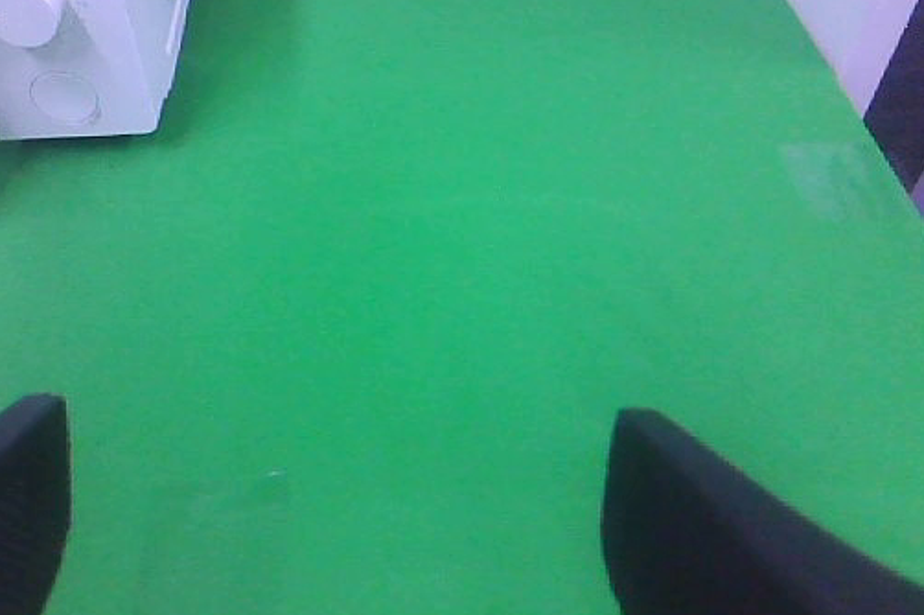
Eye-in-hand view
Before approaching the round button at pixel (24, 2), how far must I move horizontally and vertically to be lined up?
left 14.6 cm; up 1.4 cm
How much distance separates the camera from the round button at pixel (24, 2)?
~44.0 cm
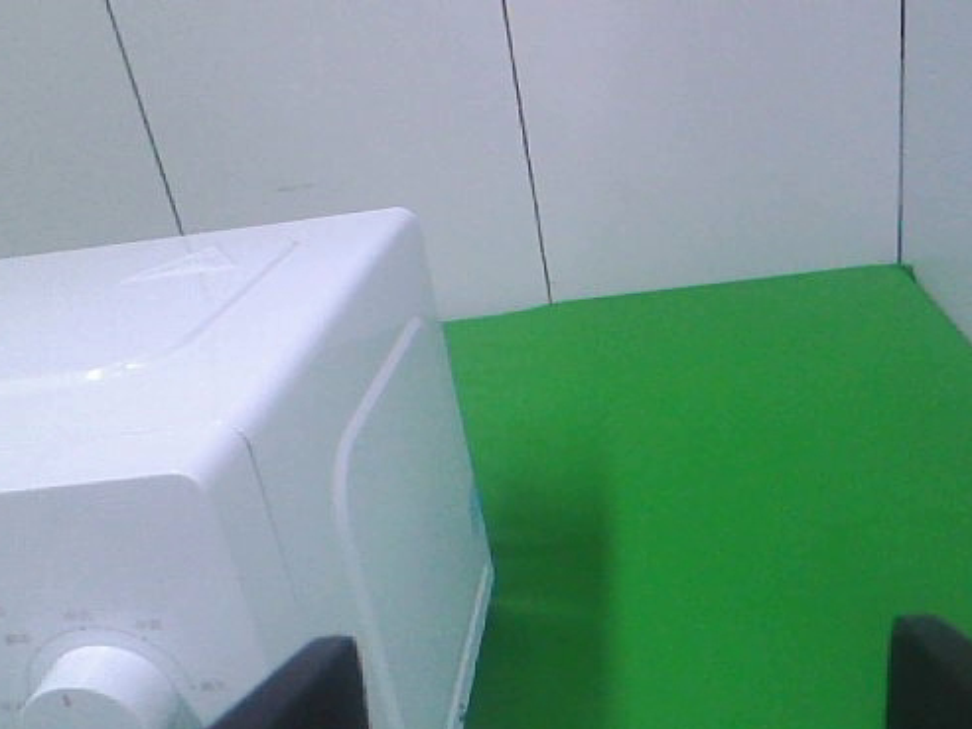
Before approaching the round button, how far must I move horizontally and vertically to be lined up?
left 13.4 cm; down 9.2 cm
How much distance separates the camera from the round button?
~26.9 cm
